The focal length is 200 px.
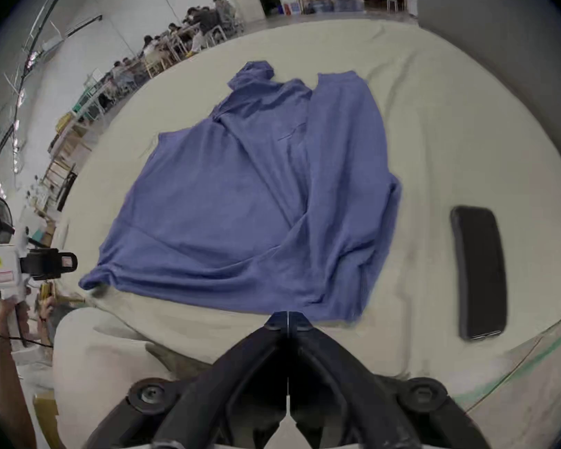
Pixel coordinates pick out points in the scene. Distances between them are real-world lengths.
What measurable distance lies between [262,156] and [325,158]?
86mm

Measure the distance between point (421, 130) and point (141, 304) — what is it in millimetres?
489

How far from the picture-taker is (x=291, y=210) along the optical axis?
0.704ft

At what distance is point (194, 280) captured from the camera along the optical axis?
216 millimetres

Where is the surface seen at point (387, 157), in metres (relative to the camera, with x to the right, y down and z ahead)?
(0.135, -0.085, 0.216)

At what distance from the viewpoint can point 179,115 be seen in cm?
43.2

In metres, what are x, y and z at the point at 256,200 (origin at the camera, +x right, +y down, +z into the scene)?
(-0.029, -0.028, 0.231)

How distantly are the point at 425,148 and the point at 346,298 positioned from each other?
0.223 meters

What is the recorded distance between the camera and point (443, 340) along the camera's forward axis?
0.125 meters

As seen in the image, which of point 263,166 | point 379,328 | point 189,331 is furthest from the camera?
point 263,166

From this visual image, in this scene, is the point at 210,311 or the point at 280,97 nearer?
the point at 210,311

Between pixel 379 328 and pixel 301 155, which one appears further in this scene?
pixel 301 155

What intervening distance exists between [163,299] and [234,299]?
0.364 ft

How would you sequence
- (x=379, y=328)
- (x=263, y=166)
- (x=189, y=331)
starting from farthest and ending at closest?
(x=263, y=166), (x=189, y=331), (x=379, y=328)

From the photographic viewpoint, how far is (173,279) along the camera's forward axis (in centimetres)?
22.5

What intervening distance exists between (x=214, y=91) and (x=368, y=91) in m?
0.392

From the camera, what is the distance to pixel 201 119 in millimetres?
377

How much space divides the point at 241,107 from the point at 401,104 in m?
0.285

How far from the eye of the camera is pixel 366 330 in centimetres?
15.5

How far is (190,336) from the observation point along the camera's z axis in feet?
0.634

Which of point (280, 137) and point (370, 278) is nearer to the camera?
point (370, 278)

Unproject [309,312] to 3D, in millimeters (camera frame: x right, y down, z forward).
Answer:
(28, 86, 176)

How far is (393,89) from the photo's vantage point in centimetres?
27.1
